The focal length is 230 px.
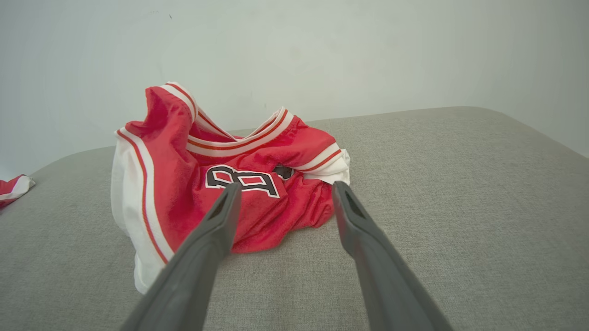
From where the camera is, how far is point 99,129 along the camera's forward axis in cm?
72.4

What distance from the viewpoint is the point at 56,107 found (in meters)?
0.689

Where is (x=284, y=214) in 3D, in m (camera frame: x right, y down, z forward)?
(-0.010, 0.030, 0.216)

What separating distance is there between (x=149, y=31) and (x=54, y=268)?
593 millimetres

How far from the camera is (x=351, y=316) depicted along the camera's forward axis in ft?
0.550

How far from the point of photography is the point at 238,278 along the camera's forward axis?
0.666ft

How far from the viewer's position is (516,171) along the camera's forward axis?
0.258 m

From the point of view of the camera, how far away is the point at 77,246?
0.840 ft

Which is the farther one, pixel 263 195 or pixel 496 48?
pixel 496 48

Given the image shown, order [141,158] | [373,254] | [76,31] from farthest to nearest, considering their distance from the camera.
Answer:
[76,31], [141,158], [373,254]

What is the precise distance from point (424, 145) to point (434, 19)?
40.0 cm

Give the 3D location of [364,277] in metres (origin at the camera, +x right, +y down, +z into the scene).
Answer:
(0.023, 0.031, 0.074)

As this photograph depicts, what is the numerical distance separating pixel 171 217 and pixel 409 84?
648 millimetres

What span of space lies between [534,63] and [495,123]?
376mm

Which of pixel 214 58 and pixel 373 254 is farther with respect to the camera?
pixel 214 58

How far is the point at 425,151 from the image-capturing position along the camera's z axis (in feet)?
1.020

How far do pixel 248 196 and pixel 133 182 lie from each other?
0.099 meters

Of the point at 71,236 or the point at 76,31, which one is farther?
the point at 76,31

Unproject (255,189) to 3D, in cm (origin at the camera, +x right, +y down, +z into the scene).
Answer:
(-3.6, 0.5, 20.2)

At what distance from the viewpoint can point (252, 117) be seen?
0.668m

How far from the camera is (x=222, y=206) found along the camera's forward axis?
0.316 ft

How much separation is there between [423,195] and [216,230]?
0.767 ft

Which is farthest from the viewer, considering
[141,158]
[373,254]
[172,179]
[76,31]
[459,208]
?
[76,31]
